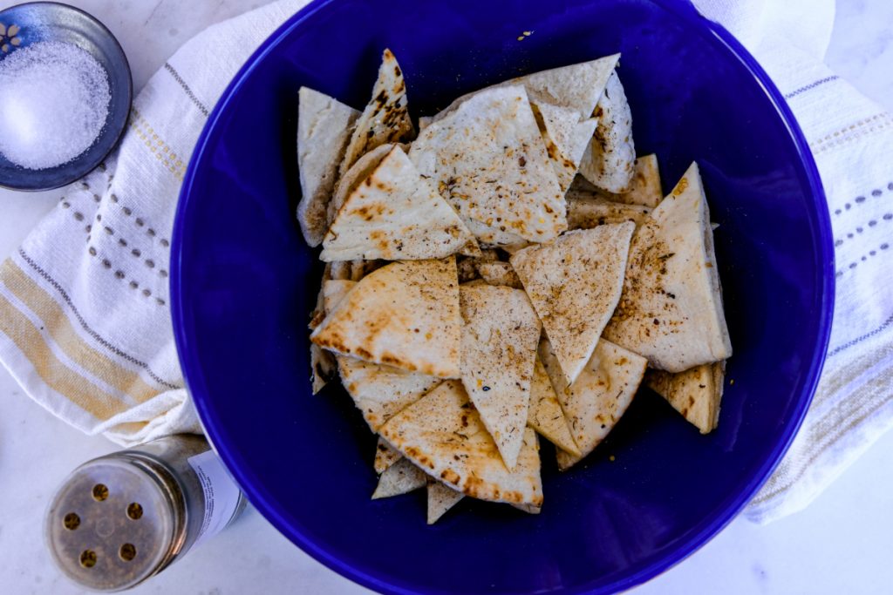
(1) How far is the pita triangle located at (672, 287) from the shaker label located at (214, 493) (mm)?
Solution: 211
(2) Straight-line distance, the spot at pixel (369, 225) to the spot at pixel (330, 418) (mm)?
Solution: 81
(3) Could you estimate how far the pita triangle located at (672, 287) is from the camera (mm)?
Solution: 452
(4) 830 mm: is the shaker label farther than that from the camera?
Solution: no
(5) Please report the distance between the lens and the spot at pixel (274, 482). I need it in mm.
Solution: 444
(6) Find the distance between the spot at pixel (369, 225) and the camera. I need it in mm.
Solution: 455
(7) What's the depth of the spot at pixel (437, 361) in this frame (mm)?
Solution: 452
